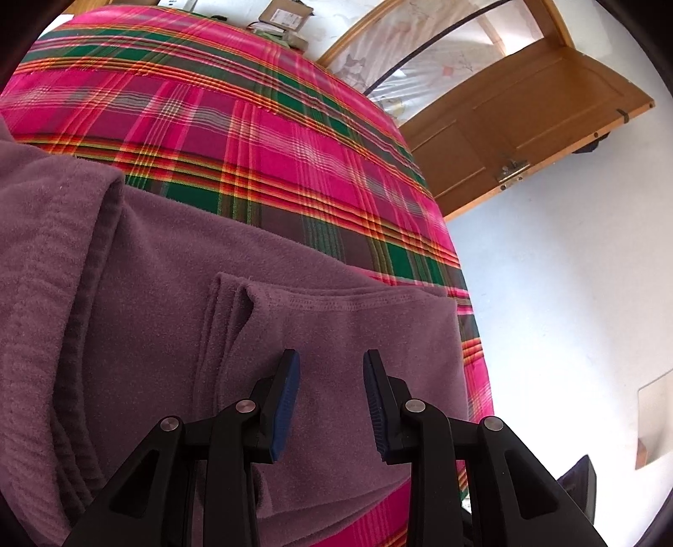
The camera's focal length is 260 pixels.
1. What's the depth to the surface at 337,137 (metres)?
0.28 metres.
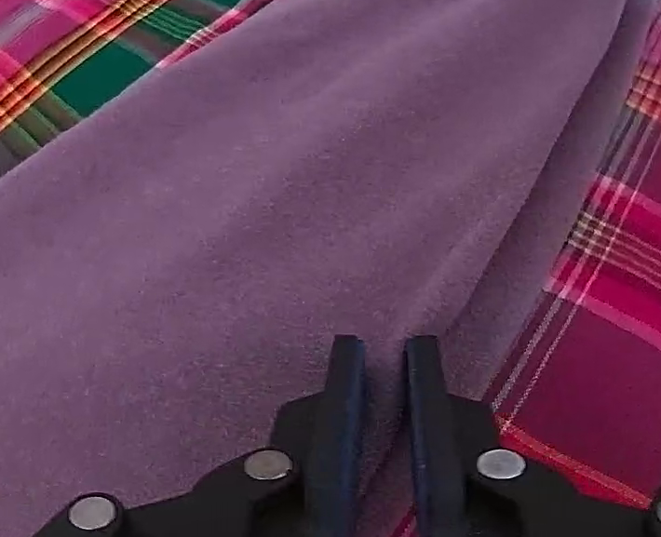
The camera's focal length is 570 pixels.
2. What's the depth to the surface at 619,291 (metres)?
0.14 metres.
